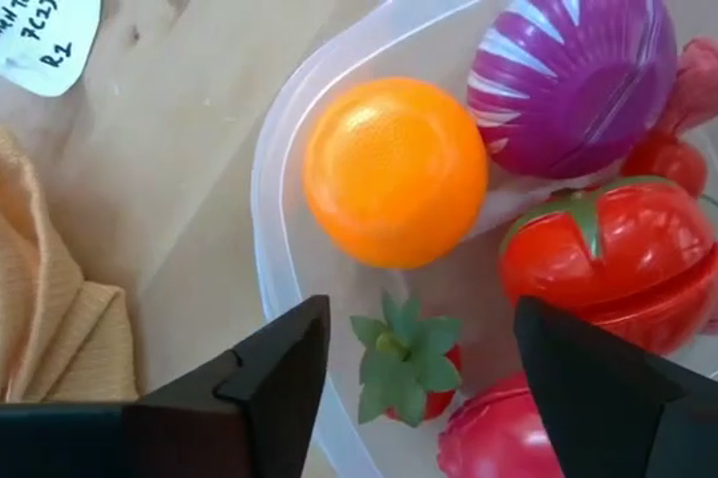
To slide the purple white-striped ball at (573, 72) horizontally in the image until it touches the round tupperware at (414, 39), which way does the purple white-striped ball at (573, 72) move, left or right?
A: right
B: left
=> B
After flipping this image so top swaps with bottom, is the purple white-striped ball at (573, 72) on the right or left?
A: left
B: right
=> B
